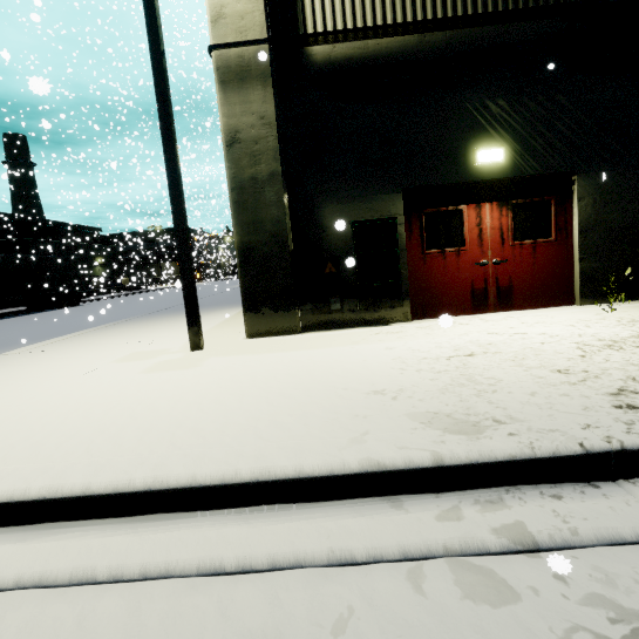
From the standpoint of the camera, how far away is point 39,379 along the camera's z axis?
205 inches

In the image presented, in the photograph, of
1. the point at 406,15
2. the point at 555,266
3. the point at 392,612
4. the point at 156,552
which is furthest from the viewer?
the point at 555,266

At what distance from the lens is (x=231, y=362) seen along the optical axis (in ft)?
16.6

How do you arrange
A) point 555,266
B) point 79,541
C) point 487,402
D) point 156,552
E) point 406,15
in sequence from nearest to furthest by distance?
point 156,552
point 79,541
point 487,402
point 406,15
point 555,266

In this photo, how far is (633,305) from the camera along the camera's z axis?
635 cm

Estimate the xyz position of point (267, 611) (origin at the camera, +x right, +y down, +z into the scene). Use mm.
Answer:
(-226, 1274, 1689)

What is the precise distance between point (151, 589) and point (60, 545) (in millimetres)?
664

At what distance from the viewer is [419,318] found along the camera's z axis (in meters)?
6.95

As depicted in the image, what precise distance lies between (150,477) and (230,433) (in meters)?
0.69

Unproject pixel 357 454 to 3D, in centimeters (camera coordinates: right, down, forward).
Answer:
(23, 81, 231)

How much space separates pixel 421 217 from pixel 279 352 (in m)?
3.54

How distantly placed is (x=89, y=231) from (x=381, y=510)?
69945 millimetres

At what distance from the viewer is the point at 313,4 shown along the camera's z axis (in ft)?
19.8

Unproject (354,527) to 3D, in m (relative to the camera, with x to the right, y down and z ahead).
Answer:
(0.18, 1.08, 2.01)

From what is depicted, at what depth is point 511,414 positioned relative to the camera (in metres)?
2.73

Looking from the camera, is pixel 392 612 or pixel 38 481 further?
pixel 38 481

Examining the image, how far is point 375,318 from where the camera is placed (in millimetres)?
6840

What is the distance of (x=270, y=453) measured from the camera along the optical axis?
2.42m

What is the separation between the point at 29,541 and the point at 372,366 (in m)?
3.15

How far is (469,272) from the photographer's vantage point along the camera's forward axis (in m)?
6.82

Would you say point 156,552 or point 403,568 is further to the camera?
point 156,552

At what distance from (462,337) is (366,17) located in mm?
5486

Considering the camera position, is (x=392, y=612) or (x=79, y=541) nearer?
(x=392, y=612)
